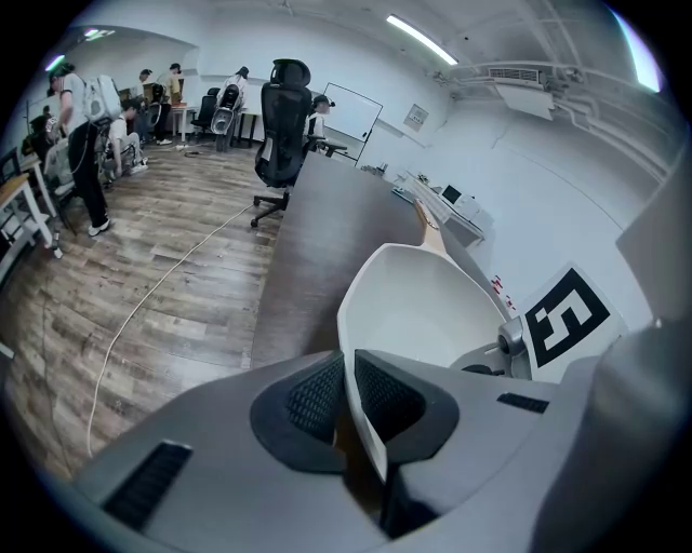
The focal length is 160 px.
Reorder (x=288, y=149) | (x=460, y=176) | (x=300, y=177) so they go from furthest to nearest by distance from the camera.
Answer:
(x=460, y=176), (x=288, y=149), (x=300, y=177)

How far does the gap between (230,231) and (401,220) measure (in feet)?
4.408

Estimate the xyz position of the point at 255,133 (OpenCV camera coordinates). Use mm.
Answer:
(-2143, -3286, 2826)

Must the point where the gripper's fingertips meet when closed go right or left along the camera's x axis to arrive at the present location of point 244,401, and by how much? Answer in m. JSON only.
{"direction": "left", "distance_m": 0.046}

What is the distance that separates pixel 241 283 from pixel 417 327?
3.546 ft

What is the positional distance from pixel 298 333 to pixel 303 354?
2.5 centimetres

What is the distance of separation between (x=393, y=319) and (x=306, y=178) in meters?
0.497

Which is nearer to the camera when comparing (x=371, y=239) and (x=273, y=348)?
(x=273, y=348)

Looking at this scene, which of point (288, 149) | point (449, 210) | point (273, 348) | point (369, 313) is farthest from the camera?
point (449, 210)

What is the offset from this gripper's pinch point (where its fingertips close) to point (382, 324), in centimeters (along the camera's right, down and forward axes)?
(4.0, 1.8, 10.9)

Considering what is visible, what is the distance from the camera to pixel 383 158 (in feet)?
12.484

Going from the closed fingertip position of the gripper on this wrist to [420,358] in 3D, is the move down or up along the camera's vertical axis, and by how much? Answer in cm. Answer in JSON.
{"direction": "down", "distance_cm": 7.1}

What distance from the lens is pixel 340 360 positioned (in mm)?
99

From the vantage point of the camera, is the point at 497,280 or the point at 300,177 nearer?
the point at 300,177

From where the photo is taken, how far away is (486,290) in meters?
0.510

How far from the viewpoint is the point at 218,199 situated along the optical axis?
1379 millimetres

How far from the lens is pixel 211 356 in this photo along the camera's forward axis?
2.083 ft

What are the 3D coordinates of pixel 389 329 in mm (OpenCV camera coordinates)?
(60, 81, 222)

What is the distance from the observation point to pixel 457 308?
254mm

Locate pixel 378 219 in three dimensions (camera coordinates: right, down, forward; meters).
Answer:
(0.097, -0.166, 0.485)

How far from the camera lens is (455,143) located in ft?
9.312

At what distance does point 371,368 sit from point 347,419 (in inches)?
4.38

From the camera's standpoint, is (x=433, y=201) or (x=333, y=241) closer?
(x=333, y=241)

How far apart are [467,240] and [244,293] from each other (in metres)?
3.046

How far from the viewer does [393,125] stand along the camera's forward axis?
3.220 meters

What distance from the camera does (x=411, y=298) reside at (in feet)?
0.833

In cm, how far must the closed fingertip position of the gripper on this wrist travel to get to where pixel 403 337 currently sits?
14.4
